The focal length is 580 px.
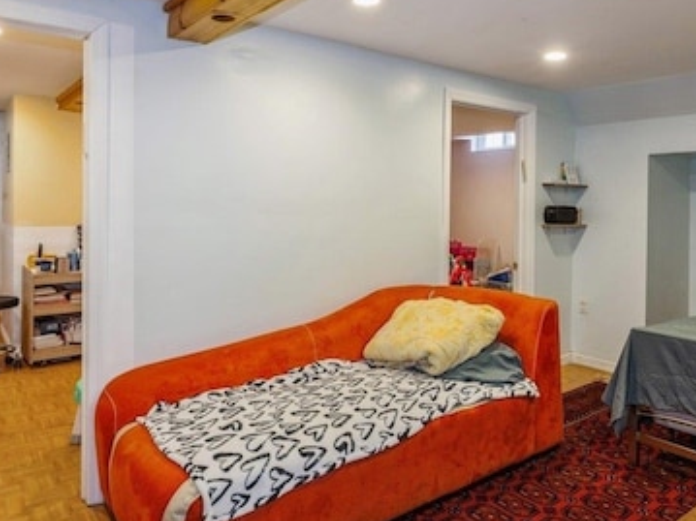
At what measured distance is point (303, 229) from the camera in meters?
3.17

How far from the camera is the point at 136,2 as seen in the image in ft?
8.28

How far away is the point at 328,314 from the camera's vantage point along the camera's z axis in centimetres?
330

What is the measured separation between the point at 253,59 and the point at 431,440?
2.02 m

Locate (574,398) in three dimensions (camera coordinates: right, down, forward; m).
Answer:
(1.57, 0.94, 4.03)

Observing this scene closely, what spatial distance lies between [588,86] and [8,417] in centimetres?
461

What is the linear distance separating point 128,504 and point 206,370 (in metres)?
0.69

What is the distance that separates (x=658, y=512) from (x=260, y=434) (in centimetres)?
177

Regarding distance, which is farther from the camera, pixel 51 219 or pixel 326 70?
pixel 51 219

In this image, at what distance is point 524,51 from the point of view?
3.35m

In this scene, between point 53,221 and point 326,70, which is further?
point 53,221

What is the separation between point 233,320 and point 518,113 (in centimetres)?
275

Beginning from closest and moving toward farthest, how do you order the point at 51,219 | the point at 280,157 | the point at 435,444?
the point at 435,444 → the point at 280,157 → the point at 51,219

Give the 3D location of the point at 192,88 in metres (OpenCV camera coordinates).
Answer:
(-0.74, -0.83, 2.70)

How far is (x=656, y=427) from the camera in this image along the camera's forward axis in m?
3.45

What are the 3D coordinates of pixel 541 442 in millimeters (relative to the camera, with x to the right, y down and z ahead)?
(1011, 942, 3060)

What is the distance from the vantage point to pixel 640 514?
100 inches

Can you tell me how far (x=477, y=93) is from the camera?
3973mm

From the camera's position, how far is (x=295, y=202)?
3129 mm

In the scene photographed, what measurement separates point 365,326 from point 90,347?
56.3 inches

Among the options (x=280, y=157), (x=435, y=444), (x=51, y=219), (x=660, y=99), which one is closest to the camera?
(x=435, y=444)

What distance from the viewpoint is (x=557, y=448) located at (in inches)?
126

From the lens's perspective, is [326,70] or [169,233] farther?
[326,70]
